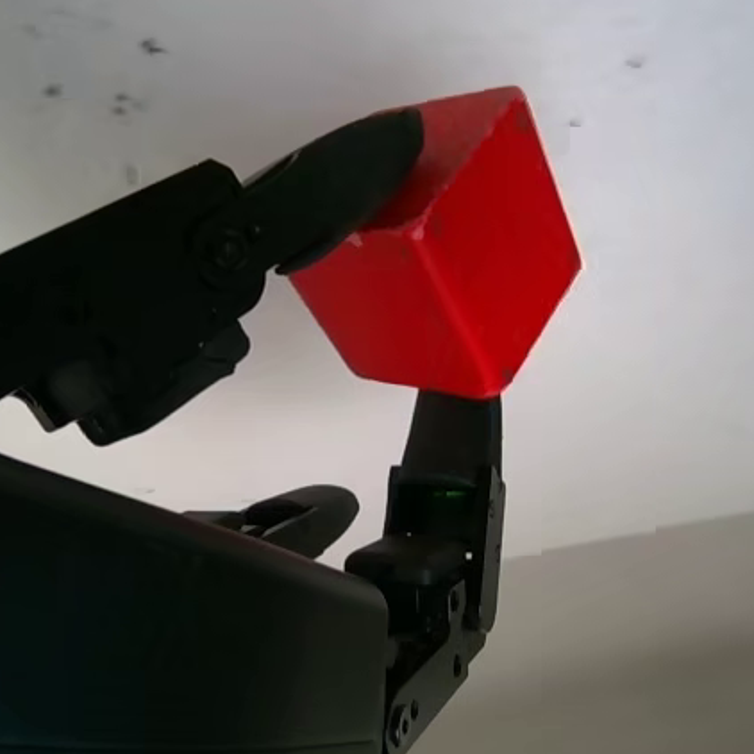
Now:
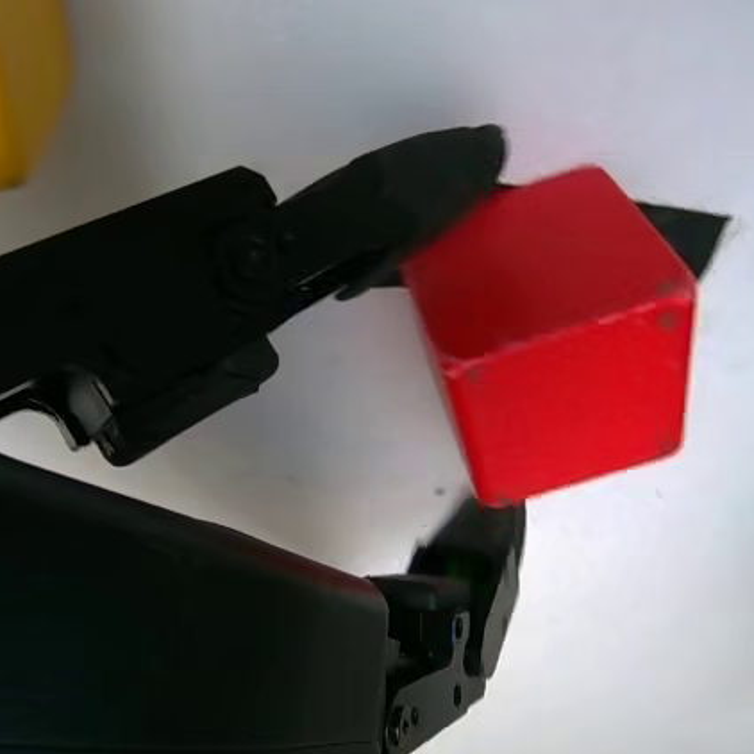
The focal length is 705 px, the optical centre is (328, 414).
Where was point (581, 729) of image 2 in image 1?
[647, 416]
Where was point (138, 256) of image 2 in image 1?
on the gripper
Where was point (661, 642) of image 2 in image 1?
[735, 304]
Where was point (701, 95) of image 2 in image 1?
out of view
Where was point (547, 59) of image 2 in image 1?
out of view
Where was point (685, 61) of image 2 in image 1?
out of view
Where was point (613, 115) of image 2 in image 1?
out of view
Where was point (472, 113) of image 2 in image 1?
out of view
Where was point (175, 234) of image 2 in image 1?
on the gripper
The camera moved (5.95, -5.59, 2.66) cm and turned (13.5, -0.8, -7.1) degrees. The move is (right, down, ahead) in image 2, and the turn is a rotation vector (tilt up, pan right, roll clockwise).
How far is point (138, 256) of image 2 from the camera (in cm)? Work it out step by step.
In image 1: it moves with the camera, so can't triangulate
Depth ~ 8.3 cm
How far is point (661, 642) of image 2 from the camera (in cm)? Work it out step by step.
In image 1: (735, 304)
Lens distortion: small
Corrected for the turn = (735, 304) rotated by (-13.5, 0.8, 7.1) degrees = (748, 523)
Parallax in y = 523 - 642 = -119 px
Pixels from centre = 523 - 414 = 109 px
Depth = (focal length * move down - pixels from centre * move ahead) / parallax = (705 * (-5.59) - 109 * 2.66) / (-119) = (-3940.95 - 289.94) / (-119) = -4230.89 / (-119) = 35.6 cm
